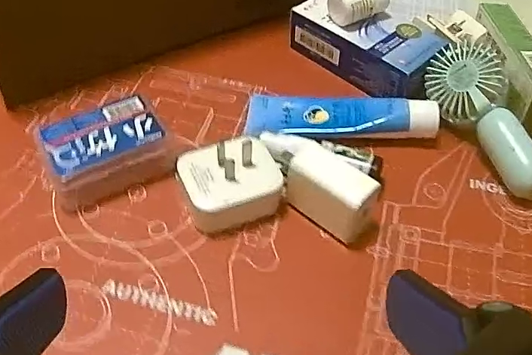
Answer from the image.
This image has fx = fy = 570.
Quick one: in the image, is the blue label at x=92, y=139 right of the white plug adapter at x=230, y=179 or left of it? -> left
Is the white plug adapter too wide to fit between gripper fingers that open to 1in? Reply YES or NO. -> YES
